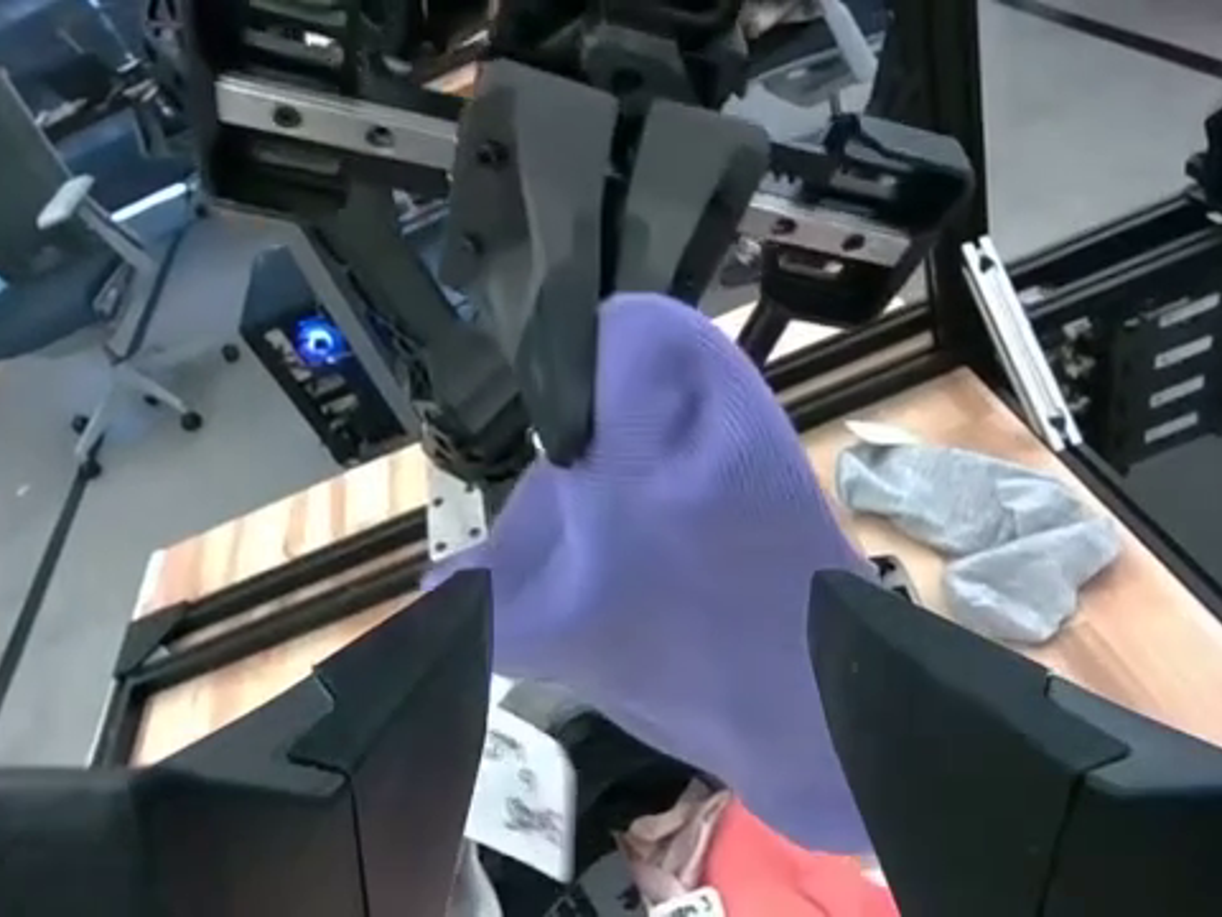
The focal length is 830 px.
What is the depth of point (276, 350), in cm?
211.4
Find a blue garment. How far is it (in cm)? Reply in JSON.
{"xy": [658, 548], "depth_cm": 15.0}
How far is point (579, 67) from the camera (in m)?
0.189
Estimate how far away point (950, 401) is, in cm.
60.4
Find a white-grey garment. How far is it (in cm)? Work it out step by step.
Location: (978, 508)
Endpoints: (872, 444), (1075, 601)
Size in pixels = √((1075 − 872)² + (601 − 444)²) = 257 px
Real size ≈ 16.3 cm
Depth = focal length × real size ÷ size in pixels = 830 × 16.3 ÷ 257 = 52.6 cm
